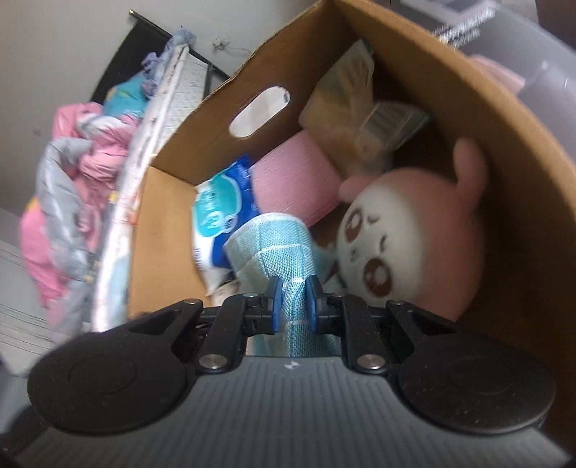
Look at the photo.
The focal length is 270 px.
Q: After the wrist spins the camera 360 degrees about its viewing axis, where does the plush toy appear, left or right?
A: Right
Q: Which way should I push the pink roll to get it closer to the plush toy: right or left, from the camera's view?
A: Right
